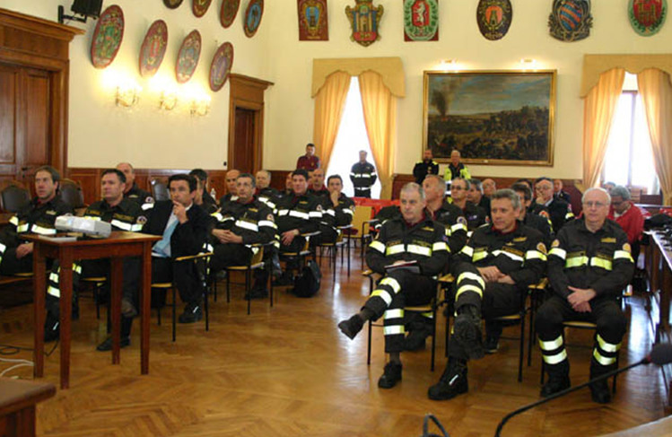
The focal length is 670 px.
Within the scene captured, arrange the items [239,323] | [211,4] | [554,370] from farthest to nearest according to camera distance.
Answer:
[211,4] → [239,323] → [554,370]

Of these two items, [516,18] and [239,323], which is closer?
[239,323]

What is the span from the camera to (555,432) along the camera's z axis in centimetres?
372

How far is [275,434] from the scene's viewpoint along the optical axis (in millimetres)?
3570

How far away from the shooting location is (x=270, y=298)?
22.3 feet

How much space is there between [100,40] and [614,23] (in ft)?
32.7

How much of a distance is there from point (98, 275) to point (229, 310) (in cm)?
145

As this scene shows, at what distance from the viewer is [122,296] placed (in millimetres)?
4930

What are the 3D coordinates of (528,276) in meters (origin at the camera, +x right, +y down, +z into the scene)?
(1.33, 0.40, 4.66)

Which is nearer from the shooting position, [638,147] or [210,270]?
[210,270]

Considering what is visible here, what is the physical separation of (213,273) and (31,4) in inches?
186

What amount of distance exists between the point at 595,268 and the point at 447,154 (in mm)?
10405

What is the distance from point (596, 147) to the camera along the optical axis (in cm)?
1398

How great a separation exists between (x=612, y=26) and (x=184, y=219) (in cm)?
1142

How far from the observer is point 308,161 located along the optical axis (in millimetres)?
14578

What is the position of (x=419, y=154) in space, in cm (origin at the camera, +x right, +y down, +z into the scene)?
(187, -143, 1510)

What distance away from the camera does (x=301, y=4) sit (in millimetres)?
15258

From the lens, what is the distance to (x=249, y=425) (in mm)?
3682

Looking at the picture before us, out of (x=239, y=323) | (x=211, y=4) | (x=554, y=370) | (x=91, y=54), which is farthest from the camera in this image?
(x=211, y=4)

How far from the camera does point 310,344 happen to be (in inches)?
212

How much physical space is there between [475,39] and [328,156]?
4.16 meters

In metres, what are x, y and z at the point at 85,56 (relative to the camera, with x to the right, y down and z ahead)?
(-3.66, -2.36, 9.82)

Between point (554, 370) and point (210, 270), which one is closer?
point (554, 370)
